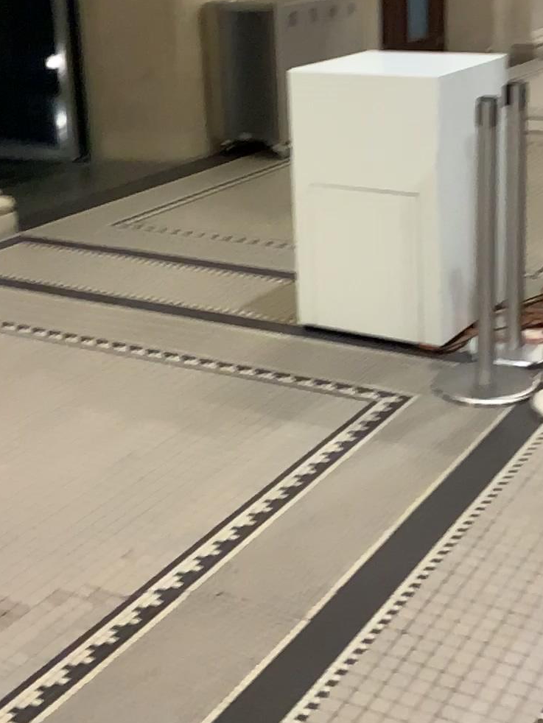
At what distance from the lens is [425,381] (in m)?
3.91

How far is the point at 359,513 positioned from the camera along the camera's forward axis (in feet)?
10.2

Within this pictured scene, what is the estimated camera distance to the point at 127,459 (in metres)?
3.46

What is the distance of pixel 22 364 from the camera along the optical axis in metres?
4.18

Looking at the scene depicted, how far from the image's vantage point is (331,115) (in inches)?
163

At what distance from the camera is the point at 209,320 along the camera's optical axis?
453 centimetres

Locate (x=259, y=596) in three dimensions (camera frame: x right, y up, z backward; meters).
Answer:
(-0.03, -0.53, -2.78)

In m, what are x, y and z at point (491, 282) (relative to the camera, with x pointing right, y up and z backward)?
(0.80, 0.29, -4.27)

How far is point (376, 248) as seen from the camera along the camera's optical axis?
4193 mm

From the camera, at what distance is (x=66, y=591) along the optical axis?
283cm

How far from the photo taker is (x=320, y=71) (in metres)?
4.12

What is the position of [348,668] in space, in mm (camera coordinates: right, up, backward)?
(159, -626, -2511)
